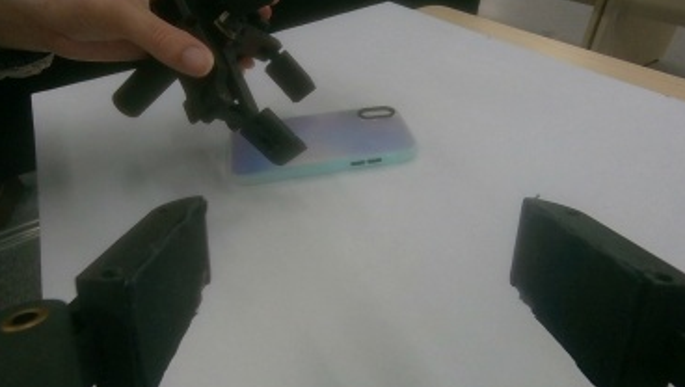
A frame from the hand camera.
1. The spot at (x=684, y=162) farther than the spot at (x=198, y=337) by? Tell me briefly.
9.1 centimeters.
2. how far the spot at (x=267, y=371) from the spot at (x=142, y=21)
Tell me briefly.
Best guess: 19.3 centimeters.
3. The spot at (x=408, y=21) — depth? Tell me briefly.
About 55.2 centimeters from the camera.
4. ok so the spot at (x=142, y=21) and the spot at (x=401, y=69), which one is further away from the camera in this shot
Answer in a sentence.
The spot at (x=401, y=69) lies farther out.
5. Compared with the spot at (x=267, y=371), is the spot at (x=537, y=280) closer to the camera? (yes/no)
Yes.
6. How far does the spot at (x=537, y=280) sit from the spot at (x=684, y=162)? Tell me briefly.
Just about 28.8 centimeters.
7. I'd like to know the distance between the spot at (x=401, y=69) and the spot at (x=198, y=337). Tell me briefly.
~34.1 centimeters
